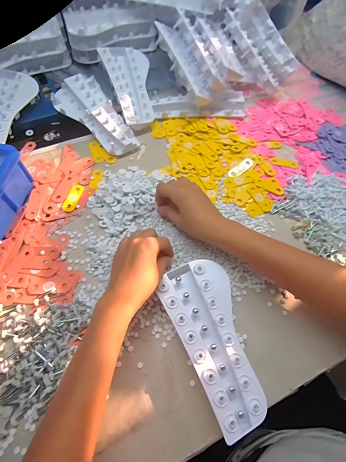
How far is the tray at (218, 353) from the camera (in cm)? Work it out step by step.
Opposite edges: (183, 264), (258, 426)
Physical size ≈ 26.5 cm
Apparent size = √((258 - 183)² + (426 - 264)²) = 179 px
Focal length ≈ 250 px
Depth = focal length · physical size / apparent size = 250 · 26.5 / 179 = 37.0 cm
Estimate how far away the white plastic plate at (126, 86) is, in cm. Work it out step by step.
Opposite edges: (119, 47), (149, 123)
Physical size ≈ 19.2 cm
Apparent size = √((149 - 119)² + (123 - 47)²) = 82 px
Depth = focal length · physical size / apparent size = 250 · 19.2 / 82 = 58.5 cm
